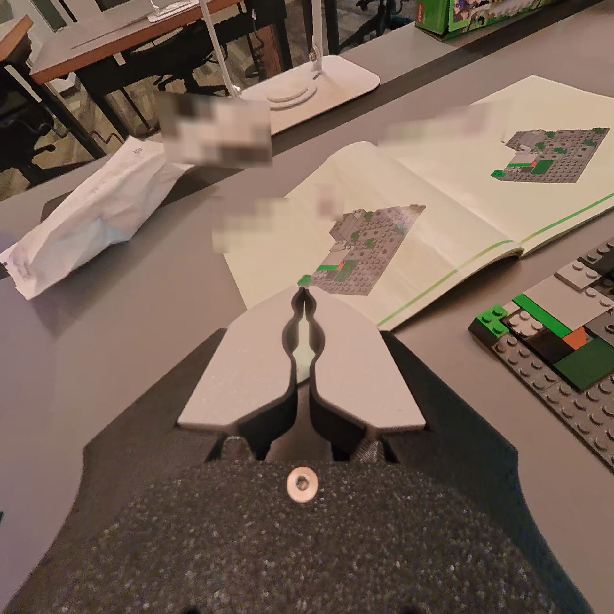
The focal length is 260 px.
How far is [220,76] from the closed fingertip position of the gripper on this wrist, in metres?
3.29

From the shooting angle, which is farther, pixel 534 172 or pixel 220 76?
pixel 220 76

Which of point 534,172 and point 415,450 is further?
point 534,172

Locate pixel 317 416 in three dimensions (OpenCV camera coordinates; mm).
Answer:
(3, 31, 73)

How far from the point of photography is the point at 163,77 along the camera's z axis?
175.2 cm

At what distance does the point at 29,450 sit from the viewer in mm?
184

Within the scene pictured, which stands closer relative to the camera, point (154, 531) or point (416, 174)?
point (154, 531)

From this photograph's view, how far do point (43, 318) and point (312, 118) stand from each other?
0.38 meters

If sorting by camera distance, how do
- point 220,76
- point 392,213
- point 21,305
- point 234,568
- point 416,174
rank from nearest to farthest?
point 234,568 < point 392,213 < point 416,174 < point 21,305 < point 220,76

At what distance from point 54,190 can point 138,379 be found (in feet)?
1.24

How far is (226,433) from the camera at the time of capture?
0.202ft

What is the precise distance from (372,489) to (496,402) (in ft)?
0.44

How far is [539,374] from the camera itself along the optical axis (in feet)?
0.47

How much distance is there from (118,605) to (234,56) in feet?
12.41

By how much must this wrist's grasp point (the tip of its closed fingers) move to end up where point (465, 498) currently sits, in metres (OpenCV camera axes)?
(0.033, 0.047, -0.092)

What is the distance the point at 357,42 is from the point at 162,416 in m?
2.94

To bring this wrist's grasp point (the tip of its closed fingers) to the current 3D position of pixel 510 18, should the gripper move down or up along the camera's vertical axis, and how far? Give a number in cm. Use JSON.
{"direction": "up", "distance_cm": 40.4}

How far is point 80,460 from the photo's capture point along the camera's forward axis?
17.2cm

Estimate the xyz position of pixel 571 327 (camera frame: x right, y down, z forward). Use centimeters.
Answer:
(15.3, 1.2, 14.9)

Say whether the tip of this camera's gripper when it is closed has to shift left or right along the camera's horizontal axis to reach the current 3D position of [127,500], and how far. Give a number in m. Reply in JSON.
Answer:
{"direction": "left", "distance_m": 0.033}

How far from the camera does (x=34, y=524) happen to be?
15.8 centimetres

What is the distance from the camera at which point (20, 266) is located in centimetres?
24.6

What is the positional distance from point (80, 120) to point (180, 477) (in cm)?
392.4

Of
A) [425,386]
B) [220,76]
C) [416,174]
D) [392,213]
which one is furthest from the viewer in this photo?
[220,76]

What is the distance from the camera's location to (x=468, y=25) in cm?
36.2

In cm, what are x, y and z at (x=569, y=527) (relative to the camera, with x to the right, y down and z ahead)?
(11.7, 9.8, 11.5)

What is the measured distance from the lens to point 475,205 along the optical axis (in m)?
0.21
